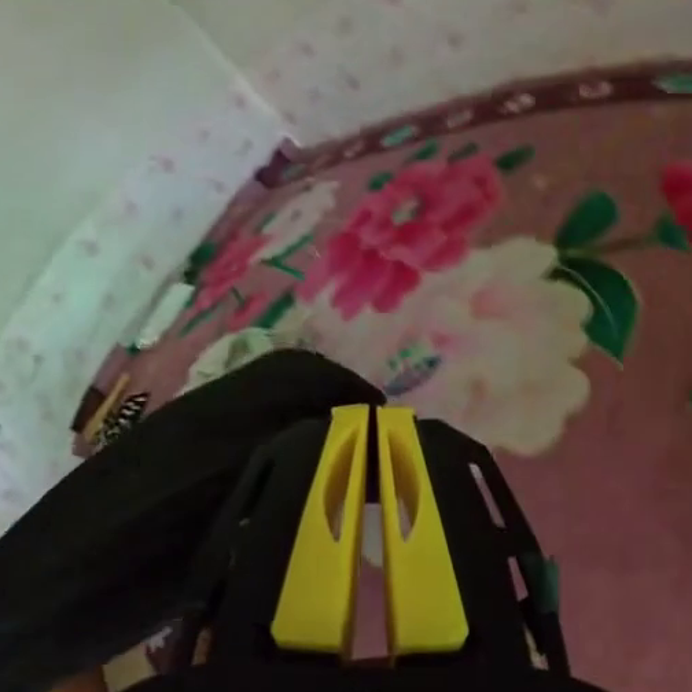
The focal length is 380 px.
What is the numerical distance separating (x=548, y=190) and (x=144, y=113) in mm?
2111

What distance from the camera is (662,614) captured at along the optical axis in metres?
0.225

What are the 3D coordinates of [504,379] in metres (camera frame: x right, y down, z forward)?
(0.229, 0.044, 0.525)

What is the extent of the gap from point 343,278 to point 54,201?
1.747 metres

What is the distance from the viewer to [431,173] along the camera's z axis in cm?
112.5

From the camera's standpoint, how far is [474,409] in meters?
0.524

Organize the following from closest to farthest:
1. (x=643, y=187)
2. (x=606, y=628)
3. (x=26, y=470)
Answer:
(x=606, y=628) < (x=643, y=187) < (x=26, y=470)

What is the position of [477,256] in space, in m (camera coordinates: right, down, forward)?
(0.260, -0.187, 0.744)

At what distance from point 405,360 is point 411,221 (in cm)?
48.4

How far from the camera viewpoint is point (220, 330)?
1319 millimetres

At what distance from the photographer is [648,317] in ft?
1.438

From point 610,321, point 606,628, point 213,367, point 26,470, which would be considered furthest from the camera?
point 26,470

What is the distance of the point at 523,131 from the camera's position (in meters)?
0.986

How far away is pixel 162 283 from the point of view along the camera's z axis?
2.046 metres

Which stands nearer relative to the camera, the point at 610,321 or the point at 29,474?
the point at 610,321

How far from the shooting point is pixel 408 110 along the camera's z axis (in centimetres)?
169.7

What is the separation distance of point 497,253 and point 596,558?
570mm

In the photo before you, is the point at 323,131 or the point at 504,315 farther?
the point at 323,131

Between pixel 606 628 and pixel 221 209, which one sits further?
pixel 221 209

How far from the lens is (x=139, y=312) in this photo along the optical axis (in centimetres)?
199.2

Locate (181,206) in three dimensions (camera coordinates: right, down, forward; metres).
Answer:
(-0.924, -0.810, 2.038)

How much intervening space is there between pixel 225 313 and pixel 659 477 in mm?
1357

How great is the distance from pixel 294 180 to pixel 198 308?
0.922m
